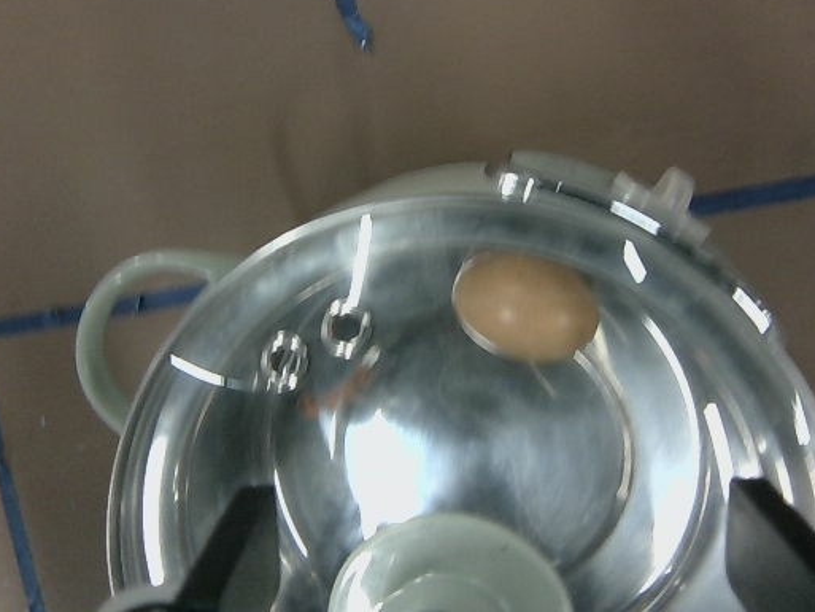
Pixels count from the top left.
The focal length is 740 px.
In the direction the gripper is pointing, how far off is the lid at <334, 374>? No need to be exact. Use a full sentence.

The forward distance from the fingertips along the approach axis to the lid at <334, 374> is 16 cm.

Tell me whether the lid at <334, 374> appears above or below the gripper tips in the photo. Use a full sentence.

The lid at <334, 374> appears above the gripper tips in the photo.

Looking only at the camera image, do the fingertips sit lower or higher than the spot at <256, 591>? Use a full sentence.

In the camera image, the fingertips appear higher than the spot at <256, 591>.

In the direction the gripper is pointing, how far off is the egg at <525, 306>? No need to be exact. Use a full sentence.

The forward distance from the fingertips along the approach axis to the egg at <525, 306> is 13 cm.

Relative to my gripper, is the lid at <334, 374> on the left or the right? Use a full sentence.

In the photo, the lid at <334, 374> is found to the left of the gripper.

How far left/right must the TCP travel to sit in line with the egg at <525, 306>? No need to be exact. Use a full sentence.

The side-to-side move that centers the gripper on the egg at <525, 306> is 2 cm to the right.

